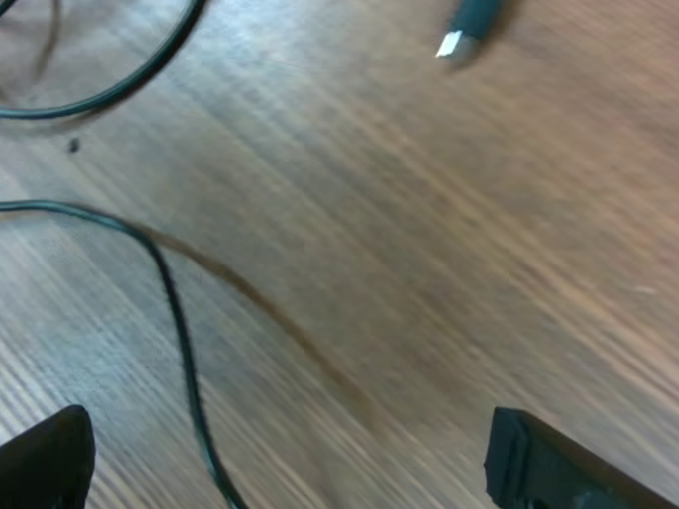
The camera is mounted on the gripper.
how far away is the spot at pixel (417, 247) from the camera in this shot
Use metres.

Approximately 0.150 metres.

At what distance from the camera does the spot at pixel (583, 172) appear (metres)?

The camera is 0.142 metres from the spot at pixel (583, 172).

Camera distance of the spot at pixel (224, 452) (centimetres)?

Somewhere near 16.0 centimetres.

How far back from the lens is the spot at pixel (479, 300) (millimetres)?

147 millimetres from the camera.

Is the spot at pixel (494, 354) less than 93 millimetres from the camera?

No.

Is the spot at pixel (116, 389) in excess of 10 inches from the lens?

No.

